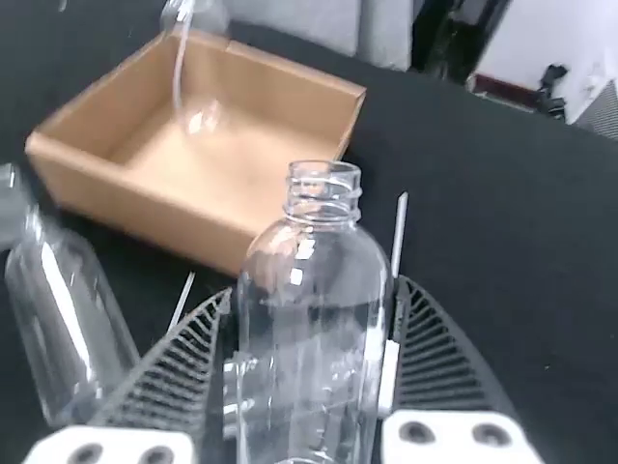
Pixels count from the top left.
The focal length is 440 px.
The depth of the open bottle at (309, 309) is 11.1 centimetres.
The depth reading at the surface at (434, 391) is 9.0 centimetres.
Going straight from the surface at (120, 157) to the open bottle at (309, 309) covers 23.7 centimetres.
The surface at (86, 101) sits 26.4 centimetres from the camera.
